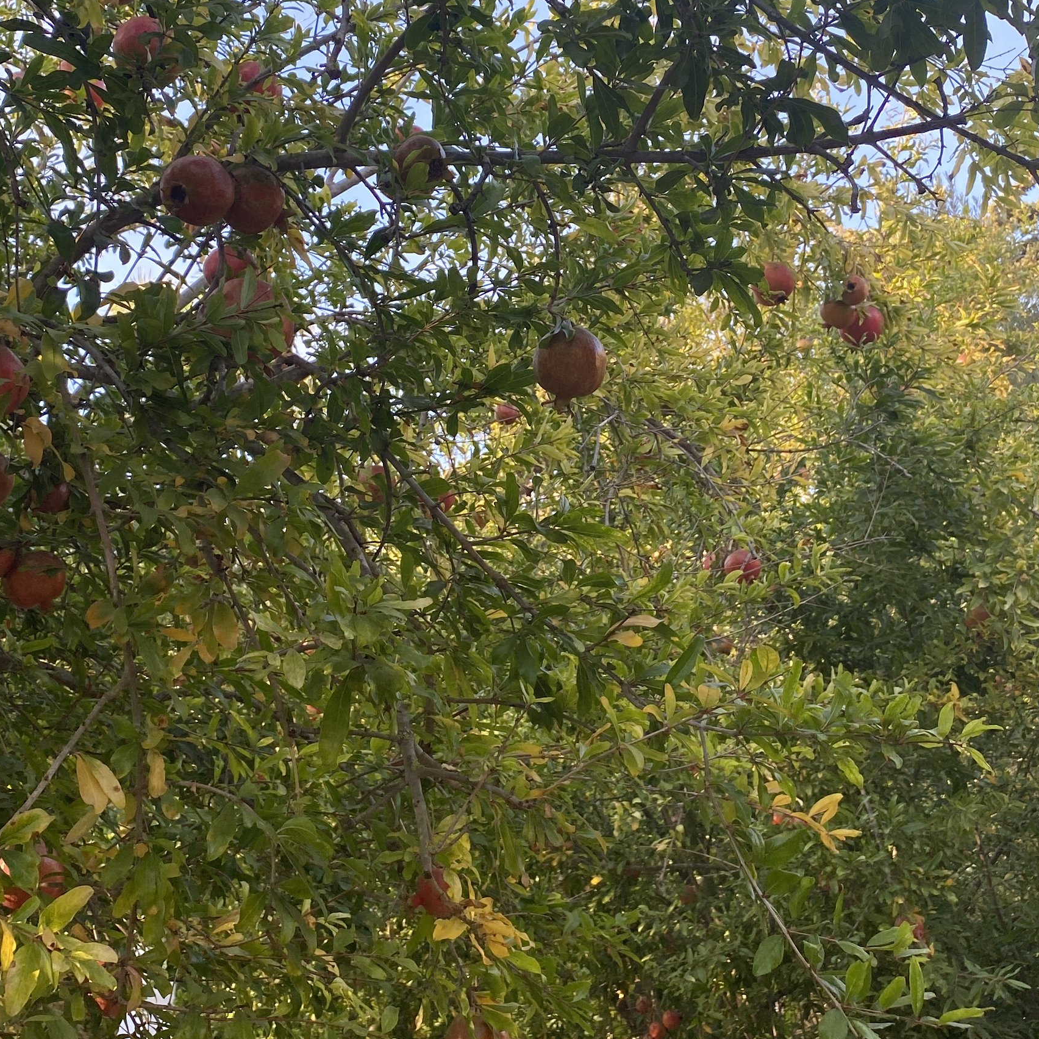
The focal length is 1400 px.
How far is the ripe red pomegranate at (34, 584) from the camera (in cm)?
247.1
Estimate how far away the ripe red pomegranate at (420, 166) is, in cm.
247.7
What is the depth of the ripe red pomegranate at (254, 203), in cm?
232.8
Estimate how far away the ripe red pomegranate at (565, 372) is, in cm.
238.7
